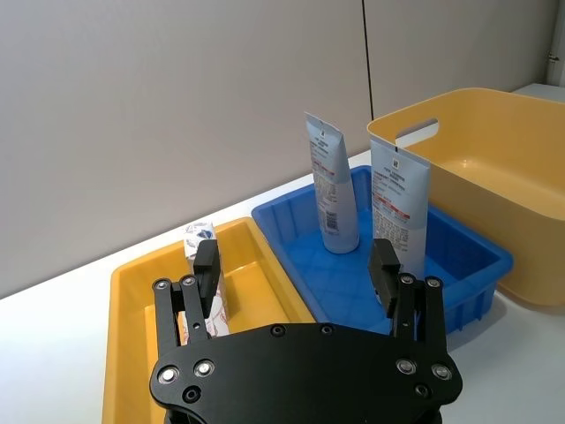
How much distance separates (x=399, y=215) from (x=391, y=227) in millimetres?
17

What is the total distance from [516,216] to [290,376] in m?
0.273

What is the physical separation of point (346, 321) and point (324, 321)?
8.4cm

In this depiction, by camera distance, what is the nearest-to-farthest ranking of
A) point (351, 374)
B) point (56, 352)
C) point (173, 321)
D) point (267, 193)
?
point (351, 374), point (173, 321), point (56, 352), point (267, 193)

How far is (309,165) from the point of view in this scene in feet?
2.058

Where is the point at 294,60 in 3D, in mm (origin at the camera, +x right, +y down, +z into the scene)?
(18, -224, 510)

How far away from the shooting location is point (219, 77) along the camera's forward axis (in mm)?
493

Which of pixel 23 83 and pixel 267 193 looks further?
pixel 267 193

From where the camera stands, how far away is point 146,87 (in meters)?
0.465

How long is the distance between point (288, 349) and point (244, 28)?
0.460 m

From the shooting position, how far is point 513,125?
44.0 cm

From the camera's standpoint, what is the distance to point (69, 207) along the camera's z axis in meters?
0.484

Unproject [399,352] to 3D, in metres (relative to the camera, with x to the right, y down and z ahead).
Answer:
(0.038, 0.045, 0.112)

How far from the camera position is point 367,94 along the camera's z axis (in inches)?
23.07

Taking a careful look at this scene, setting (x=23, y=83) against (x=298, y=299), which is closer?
(x=298, y=299)

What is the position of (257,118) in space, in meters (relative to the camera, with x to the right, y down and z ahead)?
(-0.039, -0.147, 0.547)

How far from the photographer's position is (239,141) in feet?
1.832

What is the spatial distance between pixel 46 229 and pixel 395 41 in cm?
59.7

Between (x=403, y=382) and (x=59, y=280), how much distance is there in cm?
54.1

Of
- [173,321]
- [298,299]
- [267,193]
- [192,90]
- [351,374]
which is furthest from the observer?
[267,193]

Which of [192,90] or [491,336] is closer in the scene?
[491,336]

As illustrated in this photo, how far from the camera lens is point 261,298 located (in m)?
0.410

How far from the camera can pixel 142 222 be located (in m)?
0.545
